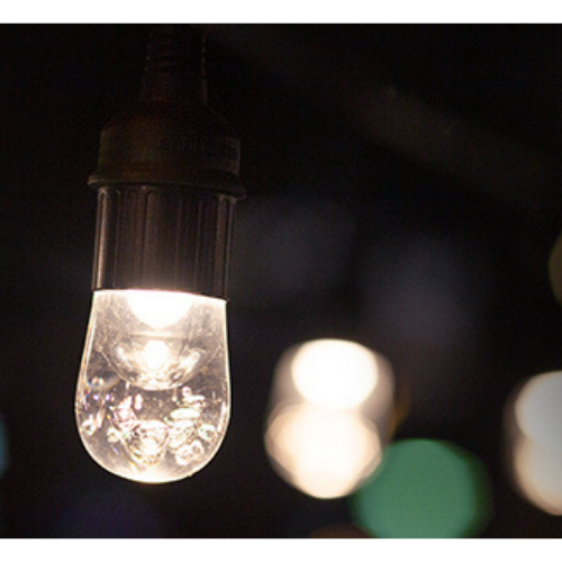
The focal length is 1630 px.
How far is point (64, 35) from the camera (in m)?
0.53
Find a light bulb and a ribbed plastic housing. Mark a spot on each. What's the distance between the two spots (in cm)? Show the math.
Light bulb: at (161, 273), depth ≈ 42.1 cm
Ribbed plastic housing: at (169, 179), depth ≈ 42.0 cm
Gap in the image plane ≈ 2.4 cm
Depth gap = 42.1 − 42.0 = 0.1 cm
Total distance = √(gap in the image plane² + depth gap²) = √(2.4² + 0.1²) = 2.4 cm
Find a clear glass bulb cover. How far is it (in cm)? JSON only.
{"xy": [155, 383], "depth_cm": 43.0}
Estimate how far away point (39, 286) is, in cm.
56.2
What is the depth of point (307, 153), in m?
0.57
